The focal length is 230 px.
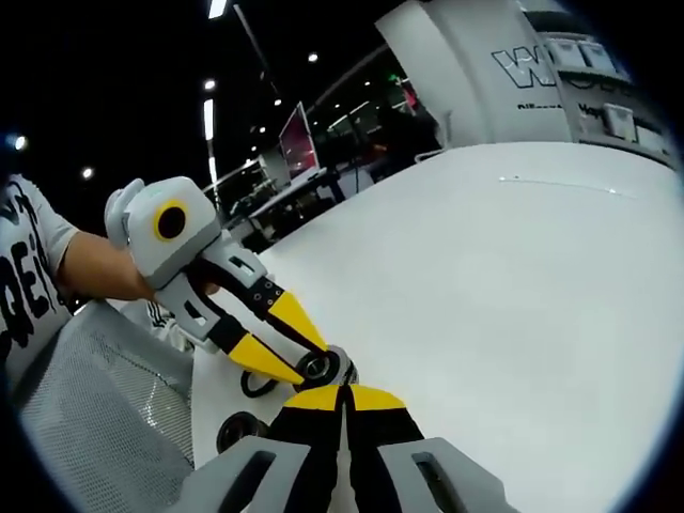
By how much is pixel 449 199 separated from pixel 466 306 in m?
0.249

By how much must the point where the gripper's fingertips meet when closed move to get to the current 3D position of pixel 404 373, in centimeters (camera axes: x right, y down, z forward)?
(3.3, 0.2, 0.2)

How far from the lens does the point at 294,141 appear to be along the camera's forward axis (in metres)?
0.677

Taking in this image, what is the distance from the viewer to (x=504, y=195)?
263mm

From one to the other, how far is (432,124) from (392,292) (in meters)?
2.134

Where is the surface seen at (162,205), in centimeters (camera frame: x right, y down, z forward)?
(-10.6, -3.8, 9.6)

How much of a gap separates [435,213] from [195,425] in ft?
1.316

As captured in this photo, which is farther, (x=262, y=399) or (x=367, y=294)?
(x=367, y=294)

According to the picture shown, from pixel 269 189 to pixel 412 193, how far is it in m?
3.394

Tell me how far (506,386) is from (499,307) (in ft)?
0.202

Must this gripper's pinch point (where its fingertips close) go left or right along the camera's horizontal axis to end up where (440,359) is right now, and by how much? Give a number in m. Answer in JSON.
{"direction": "right", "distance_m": 0.055}

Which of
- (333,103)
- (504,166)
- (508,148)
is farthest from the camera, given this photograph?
(333,103)

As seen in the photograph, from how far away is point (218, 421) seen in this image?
14.3 centimetres

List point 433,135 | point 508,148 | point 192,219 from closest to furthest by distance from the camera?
point 192,219 → point 508,148 → point 433,135

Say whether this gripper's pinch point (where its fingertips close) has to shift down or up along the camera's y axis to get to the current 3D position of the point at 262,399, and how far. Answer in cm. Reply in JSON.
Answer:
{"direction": "down", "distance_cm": 4.2}

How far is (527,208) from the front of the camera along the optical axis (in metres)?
0.208

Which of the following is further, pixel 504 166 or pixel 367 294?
pixel 504 166

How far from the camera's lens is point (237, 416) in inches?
4.83

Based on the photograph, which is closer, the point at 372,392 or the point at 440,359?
the point at 372,392

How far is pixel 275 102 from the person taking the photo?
2.746 meters

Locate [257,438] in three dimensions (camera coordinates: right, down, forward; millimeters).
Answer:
(-27, 51, 51)

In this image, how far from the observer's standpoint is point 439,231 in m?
0.258

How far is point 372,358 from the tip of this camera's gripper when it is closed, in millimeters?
27

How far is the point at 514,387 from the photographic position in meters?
0.083

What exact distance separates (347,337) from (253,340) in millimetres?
77

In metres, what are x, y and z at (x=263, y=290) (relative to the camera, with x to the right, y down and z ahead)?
(-0.058, 0.013, 0.151)

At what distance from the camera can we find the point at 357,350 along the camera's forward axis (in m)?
0.162
